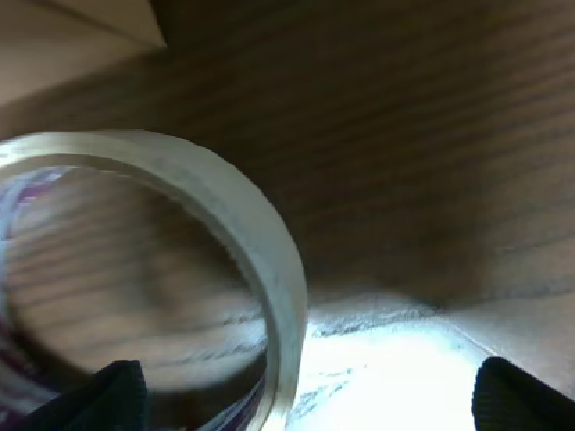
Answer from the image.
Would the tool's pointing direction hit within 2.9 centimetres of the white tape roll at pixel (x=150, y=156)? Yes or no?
no

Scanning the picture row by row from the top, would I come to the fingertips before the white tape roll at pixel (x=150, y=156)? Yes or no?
no

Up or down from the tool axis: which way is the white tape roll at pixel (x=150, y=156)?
up

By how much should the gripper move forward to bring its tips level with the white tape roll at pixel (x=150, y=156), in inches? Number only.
0.5

